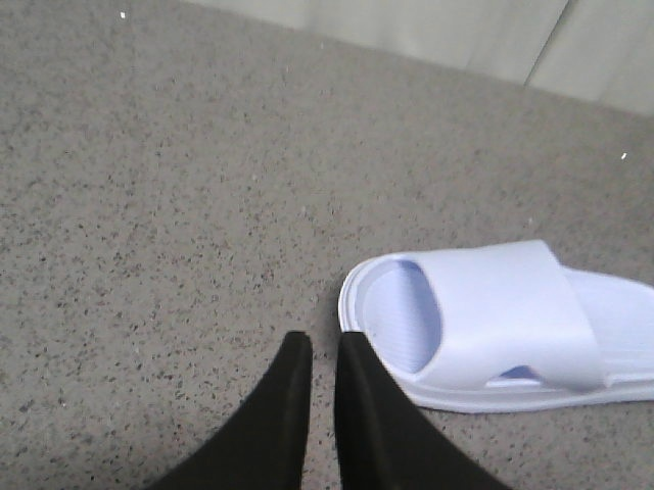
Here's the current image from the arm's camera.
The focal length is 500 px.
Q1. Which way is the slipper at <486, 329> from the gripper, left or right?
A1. right

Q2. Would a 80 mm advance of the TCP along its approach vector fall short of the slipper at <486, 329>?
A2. yep

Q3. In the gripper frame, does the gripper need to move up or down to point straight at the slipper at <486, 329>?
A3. down

